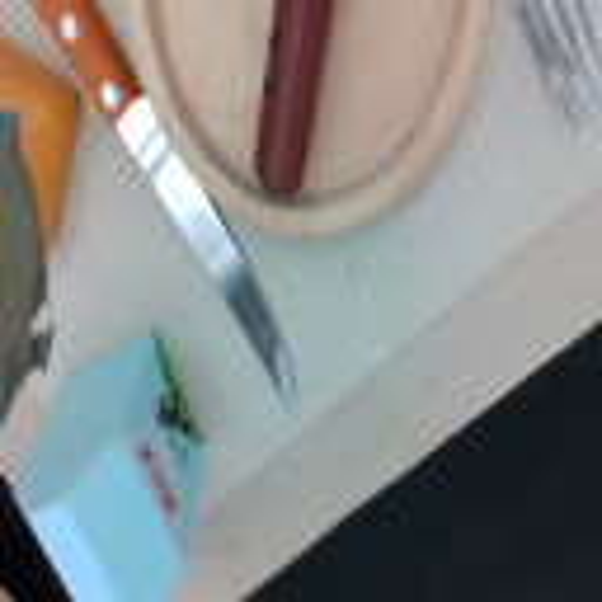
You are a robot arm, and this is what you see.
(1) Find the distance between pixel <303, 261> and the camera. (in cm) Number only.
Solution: 22.9
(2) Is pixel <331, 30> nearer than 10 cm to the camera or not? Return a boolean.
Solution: False
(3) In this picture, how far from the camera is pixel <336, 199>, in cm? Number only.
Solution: 20.6
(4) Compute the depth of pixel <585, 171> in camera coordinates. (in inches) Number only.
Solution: 8.7
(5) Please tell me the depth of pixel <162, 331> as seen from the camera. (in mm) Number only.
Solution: 239
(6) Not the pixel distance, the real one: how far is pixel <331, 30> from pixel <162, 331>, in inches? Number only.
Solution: 4.4
